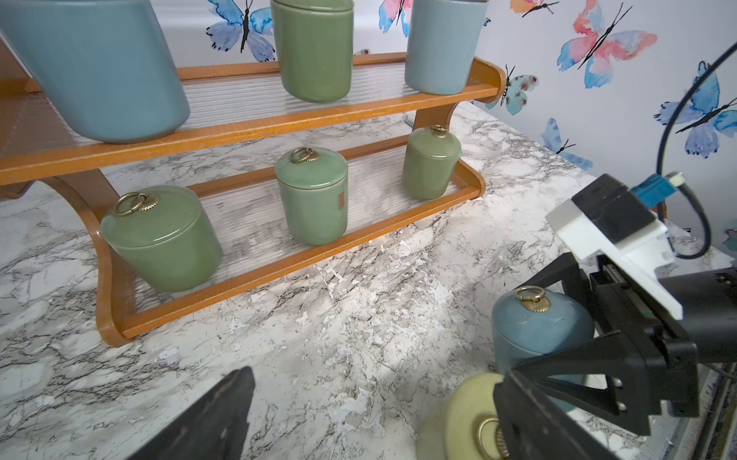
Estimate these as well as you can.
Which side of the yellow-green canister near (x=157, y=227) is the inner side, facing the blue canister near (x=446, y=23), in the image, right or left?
Right.

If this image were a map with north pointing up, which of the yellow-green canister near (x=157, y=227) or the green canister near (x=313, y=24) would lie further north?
The green canister.

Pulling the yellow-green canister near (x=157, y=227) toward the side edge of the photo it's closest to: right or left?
Left.

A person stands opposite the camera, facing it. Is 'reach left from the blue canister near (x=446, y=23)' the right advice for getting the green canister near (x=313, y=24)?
No.

